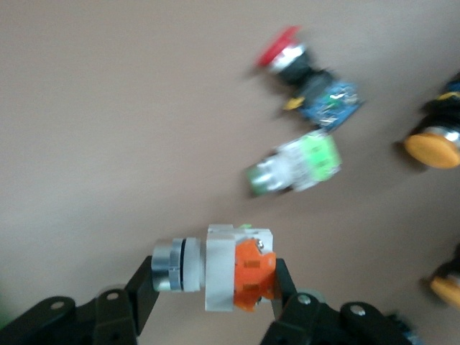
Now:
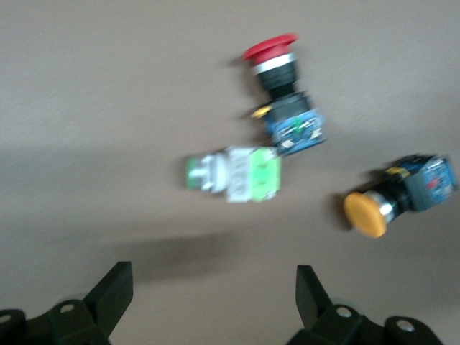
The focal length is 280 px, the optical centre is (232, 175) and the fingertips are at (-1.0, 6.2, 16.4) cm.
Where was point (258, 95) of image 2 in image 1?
[285, 90]
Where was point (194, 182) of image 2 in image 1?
[261, 188]
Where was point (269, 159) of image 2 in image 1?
[321, 141]
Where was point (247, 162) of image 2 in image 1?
[302, 151]
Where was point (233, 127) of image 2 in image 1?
[275, 127]
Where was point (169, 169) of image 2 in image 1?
[236, 186]
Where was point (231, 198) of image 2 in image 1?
[301, 187]
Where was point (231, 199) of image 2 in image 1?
[301, 188]
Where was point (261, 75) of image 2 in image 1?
[281, 73]
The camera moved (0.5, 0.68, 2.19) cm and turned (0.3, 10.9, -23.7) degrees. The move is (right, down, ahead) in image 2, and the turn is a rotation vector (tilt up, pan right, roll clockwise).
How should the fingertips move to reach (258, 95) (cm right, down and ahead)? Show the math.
Same point in image 1: (285, 90)
Lens distortion: small
Without the rotation = (285, 90) rotated by (-0.3, -10.9, 23.7) degrees = (261, 111)
Parallax in y = 111 - 95 = 16 px
Pixels from centre = 111 - 175 = -64 px
Depth = (focal length * move down - pixels from centre * move ahead) / parallax = (280 * 0.68 - (-64) * 2.19) / 16 = (190.4 - (-140.16)) / 16 = 330.56 / 16 = 20.7 cm
Right of the camera = (x - centre x) * depth / focal length = (258 - 232) * 20.7 / 280 = 1.9 cm
Down from the camera = (y - centre y) * depth / focal length = (95 - 175) * 20.7 / 280 = -5.9 cm
Offset = (right, down, depth) - fingertips = (1.9, -5.9, 20.7) - (-1.0, 6.2, 16.4) = (2.9, -12.1, 4.3) cm
Is that point where the fingertips would close? no
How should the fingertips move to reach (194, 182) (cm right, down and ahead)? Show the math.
Same point in image 1: (261, 188)
Lens distortion: small
Without the rotation = (261, 188) rotated by (-0.3, -10.9, 23.7) degrees = (201, 189)
Parallax in x = 201 - 194 = 7 px, too small to triangulate
Depth ≈ 19.2 cm
Right of the camera = (x - centre x) * depth / focal length = (194 - 232) * 19.2 / 280 = -2.6 cm
Down from the camera = (y - centre y) * depth / focal length = (182 - 175) * 19.2 / 280 = 0.5 cm
Offset = (right, down, depth) - fingertips = (-2.6, 0.5, 19.2) - (-1.0, 6.2, 16.4) = (-1.6, -5.7, 2.8) cm
Is that point where the fingertips would close? no
